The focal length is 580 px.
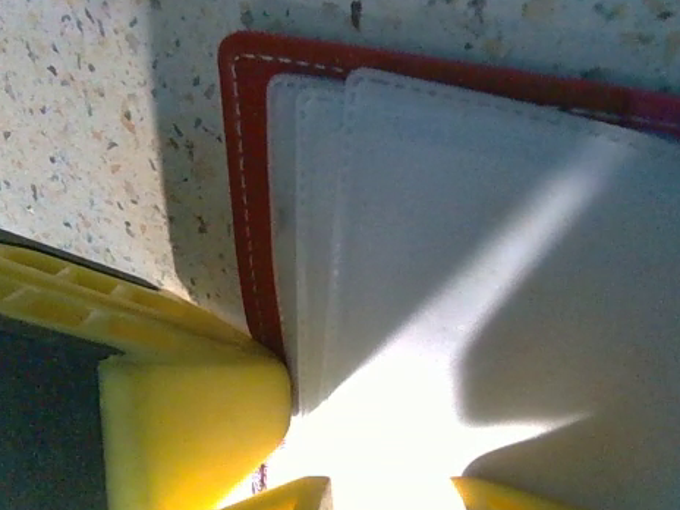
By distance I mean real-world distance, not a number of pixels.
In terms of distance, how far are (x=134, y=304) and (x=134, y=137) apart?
35 mm

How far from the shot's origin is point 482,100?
71mm

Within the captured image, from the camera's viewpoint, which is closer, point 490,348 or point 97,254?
point 490,348

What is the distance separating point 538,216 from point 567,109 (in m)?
0.013

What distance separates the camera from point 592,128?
0.211ft

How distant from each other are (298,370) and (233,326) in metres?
0.022

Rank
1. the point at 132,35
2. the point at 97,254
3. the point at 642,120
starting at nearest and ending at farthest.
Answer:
the point at 642,120
the point at 132,35
the point at 97,254

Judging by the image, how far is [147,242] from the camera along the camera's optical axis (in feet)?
0.419

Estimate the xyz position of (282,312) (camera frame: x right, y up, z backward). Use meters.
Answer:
(-0.010, -0.011, -0.104)

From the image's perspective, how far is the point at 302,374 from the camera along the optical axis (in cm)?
10.5

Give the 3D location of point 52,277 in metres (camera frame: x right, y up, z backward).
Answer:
(-0.050, -0.004, -0.102)

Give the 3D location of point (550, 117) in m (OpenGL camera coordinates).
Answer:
(0.025, 0.016, -0.067)

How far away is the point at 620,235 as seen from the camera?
0.212 feet

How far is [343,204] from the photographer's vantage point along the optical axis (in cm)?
8.6

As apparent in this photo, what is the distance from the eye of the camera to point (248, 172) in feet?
0.325

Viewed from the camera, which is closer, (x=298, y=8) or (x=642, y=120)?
(x=642, y=120)

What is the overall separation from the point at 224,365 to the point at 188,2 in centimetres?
5.9

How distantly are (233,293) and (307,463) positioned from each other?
0.123ft

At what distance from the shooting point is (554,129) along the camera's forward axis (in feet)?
0.217

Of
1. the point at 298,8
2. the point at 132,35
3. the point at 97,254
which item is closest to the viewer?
the point at 298,8

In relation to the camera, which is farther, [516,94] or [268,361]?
[268,361]

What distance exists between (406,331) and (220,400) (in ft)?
0.103

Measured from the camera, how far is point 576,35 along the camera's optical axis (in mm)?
65
